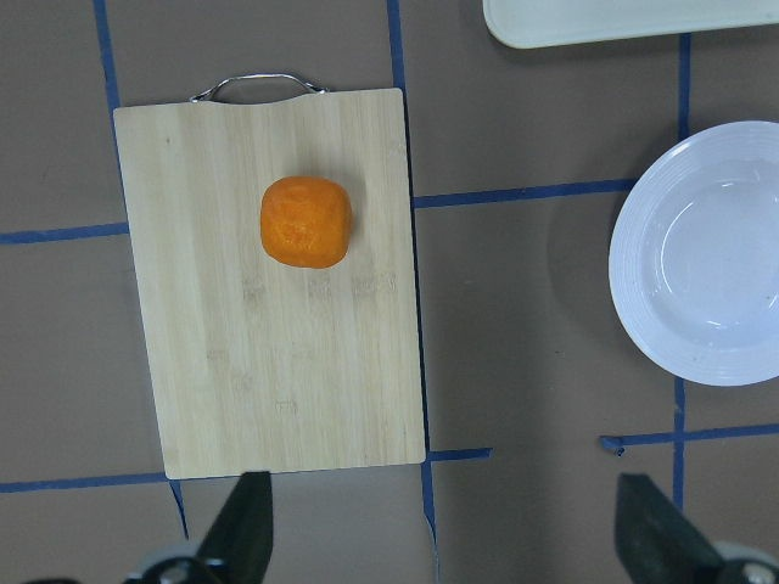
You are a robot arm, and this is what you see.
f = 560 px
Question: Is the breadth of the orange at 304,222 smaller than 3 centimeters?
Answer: no

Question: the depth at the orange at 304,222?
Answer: 417 millimeters

